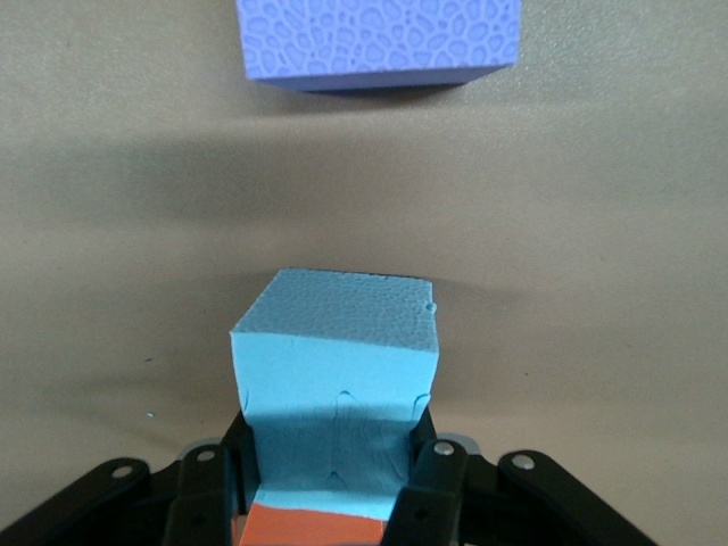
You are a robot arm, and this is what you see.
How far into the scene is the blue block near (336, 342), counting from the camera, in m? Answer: That's 0.123 m.
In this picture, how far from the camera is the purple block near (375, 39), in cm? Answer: Roughly 8.3 cm.
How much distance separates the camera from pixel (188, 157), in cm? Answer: I'd say 15.2 cm.
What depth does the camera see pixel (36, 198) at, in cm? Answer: Somewhere near 15.9 cm.
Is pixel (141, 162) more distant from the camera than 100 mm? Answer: Yes.
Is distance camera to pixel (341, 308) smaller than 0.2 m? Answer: Yes.
